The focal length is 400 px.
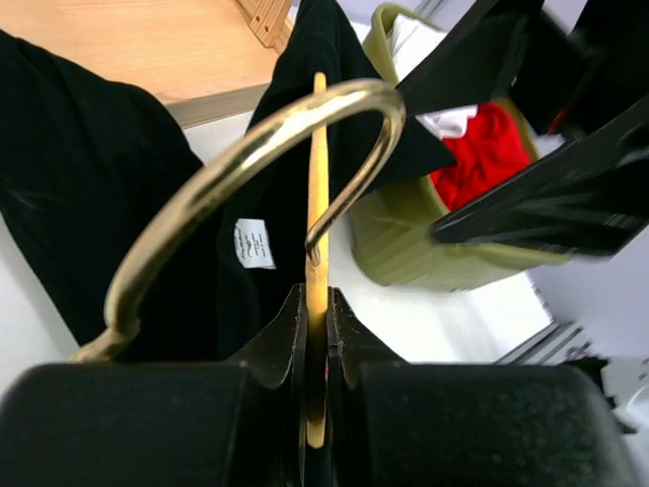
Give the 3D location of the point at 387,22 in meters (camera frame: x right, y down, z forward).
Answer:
(0.085, -0.310, 0.542)

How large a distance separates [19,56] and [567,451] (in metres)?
0.43

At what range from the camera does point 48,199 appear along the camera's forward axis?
314 millimetres

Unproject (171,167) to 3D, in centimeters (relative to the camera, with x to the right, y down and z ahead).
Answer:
(-14.3, -7.3, 36.4)

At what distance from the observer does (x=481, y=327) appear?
1.983 feet

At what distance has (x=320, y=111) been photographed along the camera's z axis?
86 millimetres

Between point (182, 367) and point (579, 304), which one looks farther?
point (579, 304)

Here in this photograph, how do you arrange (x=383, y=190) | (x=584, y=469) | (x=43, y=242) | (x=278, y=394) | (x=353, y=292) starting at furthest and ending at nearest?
(x=353, y=292) → (x=383, y=190) → (x=43, y=242) → (x=278, y=394) → (x=584, y=469)

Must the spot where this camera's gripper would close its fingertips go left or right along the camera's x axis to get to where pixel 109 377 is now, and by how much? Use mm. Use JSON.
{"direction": "left", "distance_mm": 17}

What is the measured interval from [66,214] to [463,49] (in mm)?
314

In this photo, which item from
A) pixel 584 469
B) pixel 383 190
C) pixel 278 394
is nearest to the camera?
pixel 584 469

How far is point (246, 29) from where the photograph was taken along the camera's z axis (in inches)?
24.15

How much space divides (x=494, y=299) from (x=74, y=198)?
602 mm

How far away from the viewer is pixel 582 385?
0.03 metres

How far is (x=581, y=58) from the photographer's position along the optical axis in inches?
7.19

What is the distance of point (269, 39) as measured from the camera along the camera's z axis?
0.61 metres

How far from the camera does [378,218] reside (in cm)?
47.1

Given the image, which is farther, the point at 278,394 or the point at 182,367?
the point at 278,394

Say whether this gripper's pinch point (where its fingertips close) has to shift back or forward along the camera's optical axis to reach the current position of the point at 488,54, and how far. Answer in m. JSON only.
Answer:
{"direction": "forward", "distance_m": 0.060}

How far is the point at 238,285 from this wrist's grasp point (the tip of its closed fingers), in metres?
0.06

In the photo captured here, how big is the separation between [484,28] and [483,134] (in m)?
0.33

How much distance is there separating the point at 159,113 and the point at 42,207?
13.1 centimetres

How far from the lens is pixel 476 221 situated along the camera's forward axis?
0.17 meters

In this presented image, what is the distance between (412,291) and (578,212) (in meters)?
0.40

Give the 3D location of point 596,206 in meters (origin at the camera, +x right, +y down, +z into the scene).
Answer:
(0.116, -0.017, 0.167)

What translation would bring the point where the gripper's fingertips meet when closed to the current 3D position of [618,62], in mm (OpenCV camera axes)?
(134, -103, 28)
